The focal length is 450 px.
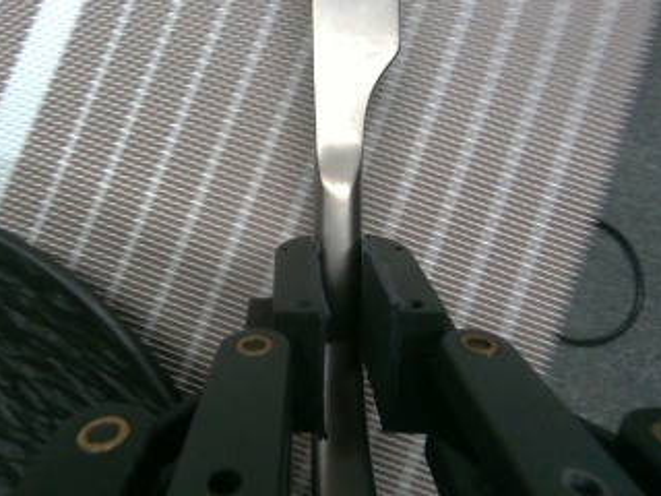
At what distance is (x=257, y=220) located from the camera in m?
0.124

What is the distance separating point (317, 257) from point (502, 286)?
0.067m

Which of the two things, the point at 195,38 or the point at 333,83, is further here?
the point at 195,38

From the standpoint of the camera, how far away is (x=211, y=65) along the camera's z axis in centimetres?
12.5

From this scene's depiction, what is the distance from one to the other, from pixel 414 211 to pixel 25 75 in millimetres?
116

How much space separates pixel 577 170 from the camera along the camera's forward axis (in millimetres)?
138

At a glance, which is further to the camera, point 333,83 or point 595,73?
point 595,73

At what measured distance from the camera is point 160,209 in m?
0.121

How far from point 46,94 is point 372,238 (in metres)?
0.100

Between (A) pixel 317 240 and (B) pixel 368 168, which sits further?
(B) pixel 368 168

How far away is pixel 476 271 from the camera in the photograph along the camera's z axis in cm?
13.1

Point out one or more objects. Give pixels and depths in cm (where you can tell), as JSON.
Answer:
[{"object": "brown-and-white striped placemat", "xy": [118, 133], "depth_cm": 12.1}, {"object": "black cable", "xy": [639, 284]}, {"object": "flat silver metal utensil", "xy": [345, 94], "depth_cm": 9.4}]

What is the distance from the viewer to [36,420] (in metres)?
0.094

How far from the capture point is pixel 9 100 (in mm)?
118

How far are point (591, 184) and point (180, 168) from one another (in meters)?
0.119

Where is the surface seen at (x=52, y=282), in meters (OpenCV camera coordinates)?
(-0.059, 0.007, 0.090)

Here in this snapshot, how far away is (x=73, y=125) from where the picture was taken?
12.0 cm

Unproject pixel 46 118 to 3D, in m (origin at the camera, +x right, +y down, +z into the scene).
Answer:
(-0.079, -0.036, 0.119)
